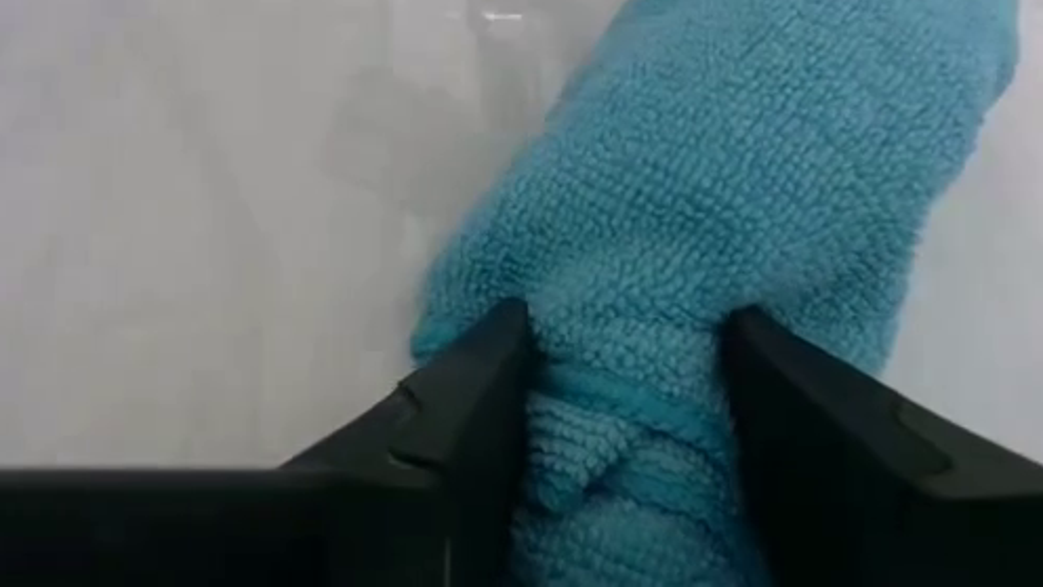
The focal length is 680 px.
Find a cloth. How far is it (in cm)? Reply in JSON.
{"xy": [772, 169], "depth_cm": 10.0}
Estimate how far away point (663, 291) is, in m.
0.095
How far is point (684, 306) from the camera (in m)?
0.095
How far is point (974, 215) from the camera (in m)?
0.150
